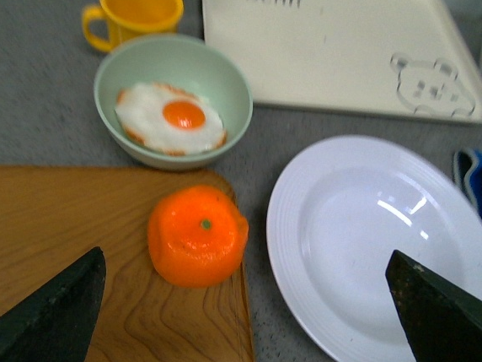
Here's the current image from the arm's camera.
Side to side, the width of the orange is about 7 cm.
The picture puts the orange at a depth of 22 cm.
